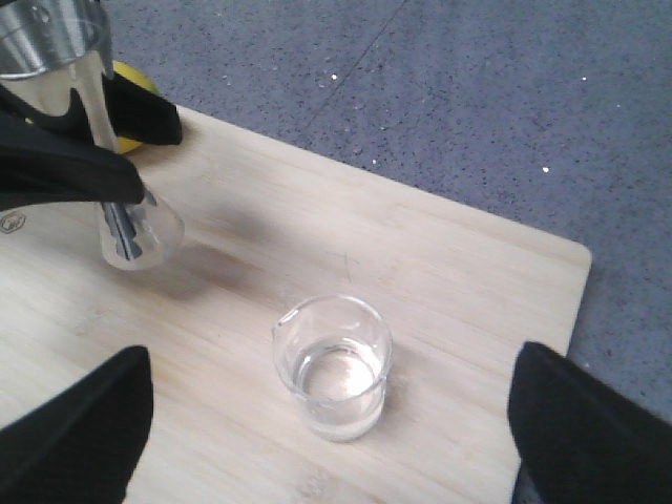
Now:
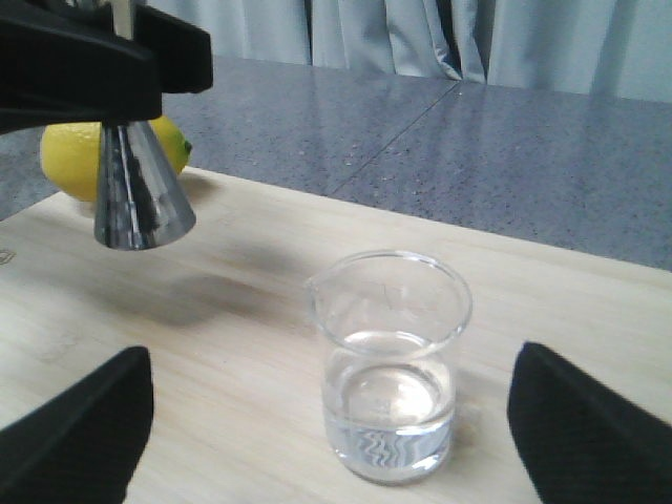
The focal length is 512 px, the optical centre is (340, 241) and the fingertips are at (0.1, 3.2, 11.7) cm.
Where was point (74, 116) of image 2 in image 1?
[65, 197]
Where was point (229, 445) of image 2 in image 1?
[226, 409]
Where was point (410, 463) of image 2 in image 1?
[352, 427]
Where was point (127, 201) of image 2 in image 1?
[121, 236]
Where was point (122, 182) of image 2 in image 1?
[115, 225]
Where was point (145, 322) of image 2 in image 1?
[151, 296]
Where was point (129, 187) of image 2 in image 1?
[120, 224]
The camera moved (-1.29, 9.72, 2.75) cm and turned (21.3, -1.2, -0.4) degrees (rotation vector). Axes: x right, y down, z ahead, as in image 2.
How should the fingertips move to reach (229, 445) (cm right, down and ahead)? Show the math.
Same point in image 1: (226, 409)
Lens distortion: small
With the camera's turn undone = (226, 409) rotated by (-21.3, 1.2, 0.4) degrees = (210, 660)
Parallax in y = 660 − 445 = 215 px
Pixels from centre = 660 − 241 = 419 px
Depth = (focal length × move down − pixels from centre × move ahead) ÷ parallax = (512 × 9.72 − 419 × 2.75) ÷ 215 = (4976.64 − 1152.25) ÷ 215 = 3824.39 ÷ 215 = 17.8 cm
Right of the camera = (x − centre x) × depth ÷ focal length = (229 − 340) × 17.8 ÷ 512 = -3.9 cm
Down from the camera = (y − centre y) × depth ÷ focal length = (445 − 241) × 17.8 ÷ 512 = 7.1 cm
From the fingertips = (right, down, depth) − fingertips = (-3.9, 7.1, 17.8) − (0.1, 3.2, 11.7) = (-4.0, 3.9, 6.1) cm
Would closing now pinch that exact spot? no
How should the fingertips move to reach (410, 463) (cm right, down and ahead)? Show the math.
Same point in image 1: (352, 427)
Lens distortion: small
With the camera's turn undone = (352, 427) rotated by (-21.3, 1.2, 0.4) degrees = (365, 691)
Parallax in y = 691 − 463 = 228 px
Pixels from centre = 691 − 241 = 450 px
Depth = (focal length × move down − pixels from centre × move ahead) ÷ parallax = (512 × 9.72 − 450 × 2.75) ÷ 228 = (4976.64 − 1237.5) ÷ 228 = 3739.14 ÷ 228 = 16.4 cm
Right of the camera = (x − centre x) × depth ÷ focal length = (410 − 340) × 16.4 ÷ 512 = 2.2 cm
Down from the camera = (y − centre y) × depth ÷ focal length = (463 − 241) × 16.4 ÷ 512 = 7.1 cm
From the fingertips = (right, down, depth) − fingertips = (2.2, 7.1, 16.4) − (0.1, 3.2, 11.7) = (2.1, 3.9, 4.7) cm
Would closing now pinch that exact spot? no
